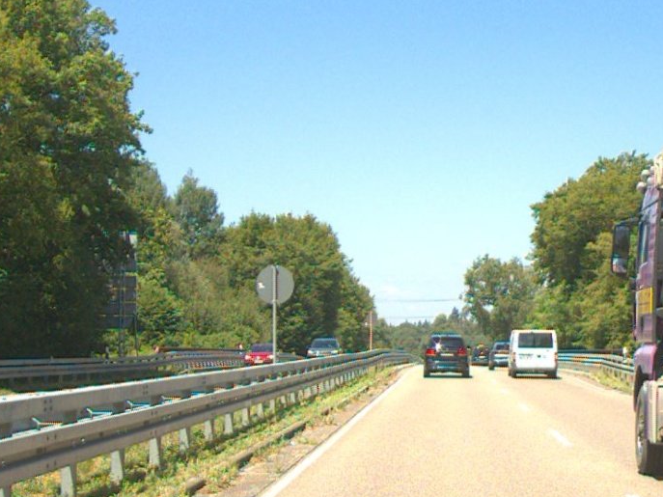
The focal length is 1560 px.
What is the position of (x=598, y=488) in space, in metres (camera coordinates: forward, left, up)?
(16.31, -2.84, -2.43)

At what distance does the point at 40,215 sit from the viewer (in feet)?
187

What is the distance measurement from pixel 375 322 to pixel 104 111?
19.0 meters

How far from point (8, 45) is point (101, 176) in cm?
762

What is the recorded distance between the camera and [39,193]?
2185 inches

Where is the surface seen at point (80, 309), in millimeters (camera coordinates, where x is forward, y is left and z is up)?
(62143, 9776, -2311)

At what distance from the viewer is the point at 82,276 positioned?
2434 inches

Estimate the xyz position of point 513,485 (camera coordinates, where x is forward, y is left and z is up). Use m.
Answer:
(16.49, -1.95, -2.42)

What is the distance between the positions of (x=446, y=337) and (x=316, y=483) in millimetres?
47400

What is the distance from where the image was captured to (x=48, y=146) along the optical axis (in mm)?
58936

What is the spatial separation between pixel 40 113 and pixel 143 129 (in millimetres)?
14326

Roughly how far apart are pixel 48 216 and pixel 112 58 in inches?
236

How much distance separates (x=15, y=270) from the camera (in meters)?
57.2

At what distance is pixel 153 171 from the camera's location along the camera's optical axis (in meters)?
60.5

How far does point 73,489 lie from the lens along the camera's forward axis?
13.6 m

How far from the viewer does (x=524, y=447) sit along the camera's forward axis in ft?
75.2

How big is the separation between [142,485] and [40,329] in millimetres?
45660

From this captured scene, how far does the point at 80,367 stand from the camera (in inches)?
2284
